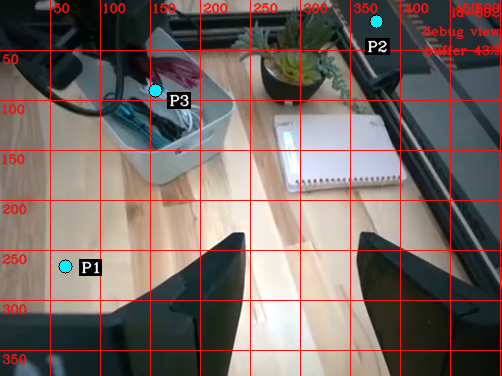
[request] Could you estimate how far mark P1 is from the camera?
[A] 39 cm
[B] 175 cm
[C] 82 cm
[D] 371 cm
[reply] [A]
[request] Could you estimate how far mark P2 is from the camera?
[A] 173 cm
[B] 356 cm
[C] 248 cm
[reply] [C]
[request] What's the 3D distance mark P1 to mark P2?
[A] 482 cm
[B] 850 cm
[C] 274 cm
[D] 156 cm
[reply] [C]
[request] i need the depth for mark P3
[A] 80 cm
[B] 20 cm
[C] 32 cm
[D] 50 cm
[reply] [D]
